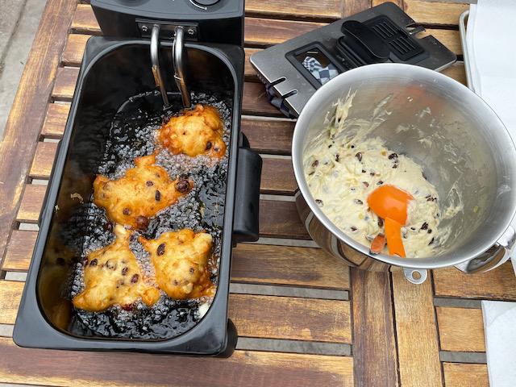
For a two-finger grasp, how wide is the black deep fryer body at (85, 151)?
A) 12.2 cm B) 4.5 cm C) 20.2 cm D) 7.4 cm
C
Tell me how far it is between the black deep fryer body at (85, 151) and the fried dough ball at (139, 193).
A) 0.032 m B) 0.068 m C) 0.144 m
B
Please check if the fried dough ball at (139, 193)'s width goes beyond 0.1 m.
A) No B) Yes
A
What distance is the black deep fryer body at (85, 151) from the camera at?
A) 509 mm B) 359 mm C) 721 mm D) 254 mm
A
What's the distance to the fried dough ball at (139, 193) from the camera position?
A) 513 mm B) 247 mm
A
